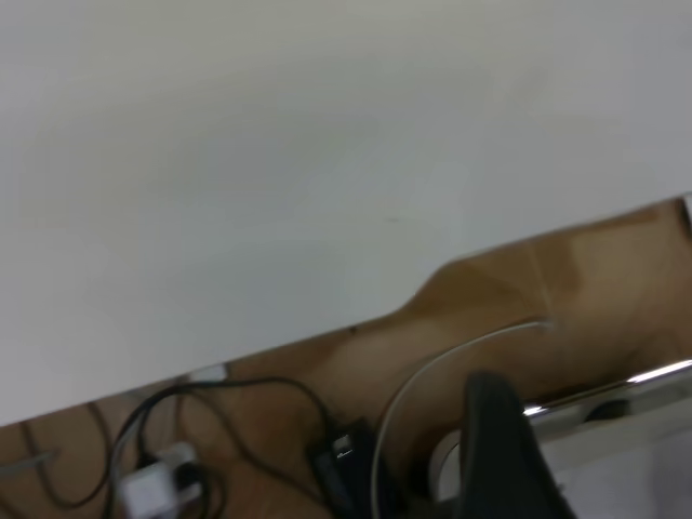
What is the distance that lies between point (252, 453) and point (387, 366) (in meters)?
0.31

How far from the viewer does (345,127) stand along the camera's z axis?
464mm

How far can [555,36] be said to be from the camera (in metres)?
0.47

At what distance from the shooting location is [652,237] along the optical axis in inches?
53.22

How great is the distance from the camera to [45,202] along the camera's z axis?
452mm

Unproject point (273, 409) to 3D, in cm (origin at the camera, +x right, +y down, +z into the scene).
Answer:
(-15.4, 27.3, 127.3)

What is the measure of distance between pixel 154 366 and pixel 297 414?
861 mm

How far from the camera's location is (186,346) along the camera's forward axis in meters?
0.44

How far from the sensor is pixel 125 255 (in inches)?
17.69

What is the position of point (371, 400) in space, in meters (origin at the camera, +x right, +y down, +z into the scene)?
(0.035, 0.258, 1.283)

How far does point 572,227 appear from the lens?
1.526ft

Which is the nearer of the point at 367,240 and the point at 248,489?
the point at 367,240

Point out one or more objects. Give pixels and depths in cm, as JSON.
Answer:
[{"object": "wooden floor", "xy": [606, 270], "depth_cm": 134.0}]

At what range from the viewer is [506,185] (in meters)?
0.46

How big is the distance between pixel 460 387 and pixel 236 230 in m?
0.93

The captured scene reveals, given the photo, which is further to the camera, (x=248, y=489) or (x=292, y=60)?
(x=248, y=489)

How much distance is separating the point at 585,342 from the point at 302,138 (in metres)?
1.02
